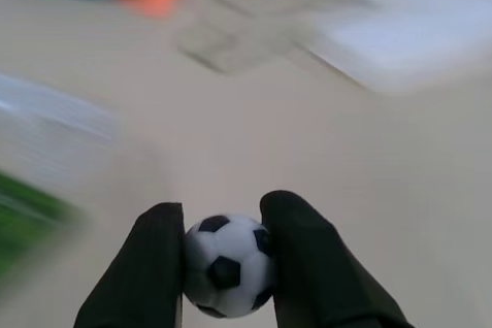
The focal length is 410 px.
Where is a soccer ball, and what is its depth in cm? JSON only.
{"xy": [230, 265], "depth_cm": 7.6}
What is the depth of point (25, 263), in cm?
20.7
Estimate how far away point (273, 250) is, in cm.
8.1
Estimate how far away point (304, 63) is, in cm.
39.8
